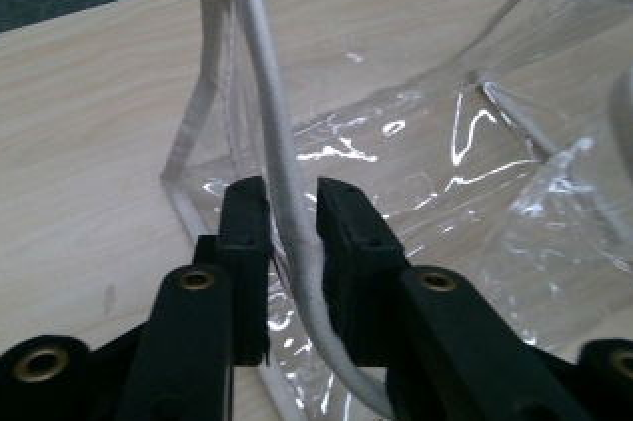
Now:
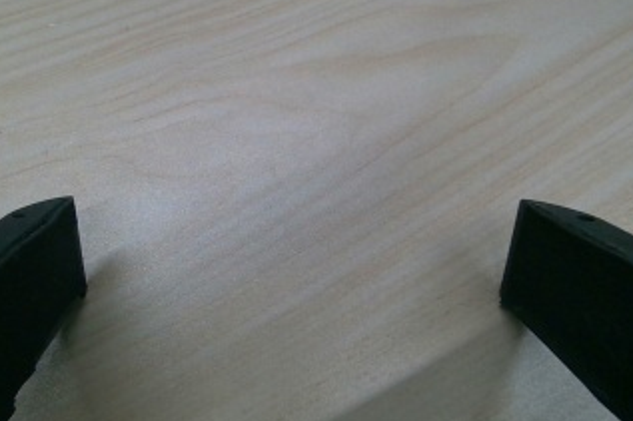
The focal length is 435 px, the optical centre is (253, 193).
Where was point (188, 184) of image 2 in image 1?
out of view
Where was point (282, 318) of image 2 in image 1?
out of view
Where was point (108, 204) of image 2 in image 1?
out of view
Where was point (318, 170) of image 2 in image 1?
out of view
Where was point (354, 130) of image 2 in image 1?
out of view
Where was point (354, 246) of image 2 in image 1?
out of view
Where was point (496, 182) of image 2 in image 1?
out of view
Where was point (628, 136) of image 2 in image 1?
out of view
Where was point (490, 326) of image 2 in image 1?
out of view
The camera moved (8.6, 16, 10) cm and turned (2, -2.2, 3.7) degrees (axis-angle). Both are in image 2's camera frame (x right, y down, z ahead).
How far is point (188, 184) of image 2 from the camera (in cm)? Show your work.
Same point in image 1: out of view, so can't triangulate
Depth by eye: about 11.2 cm
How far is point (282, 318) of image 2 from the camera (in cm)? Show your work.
Same point in image 1: out of view, so can't triangulate
Depth by eye: about 9.8 cm
